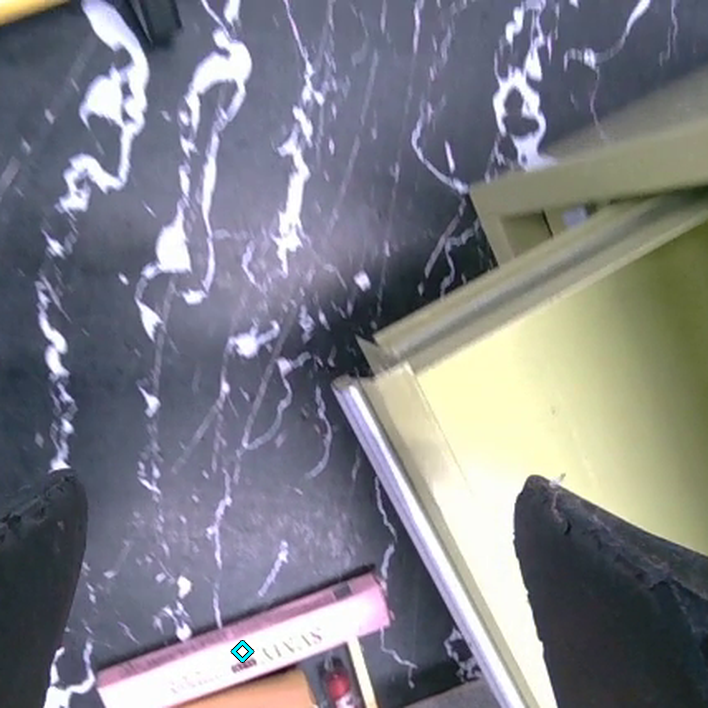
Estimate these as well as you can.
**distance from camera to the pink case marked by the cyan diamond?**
30.8 centimeters.

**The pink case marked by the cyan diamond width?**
2.5 centimeters.

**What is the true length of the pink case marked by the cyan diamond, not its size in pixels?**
12.9 centimeters.

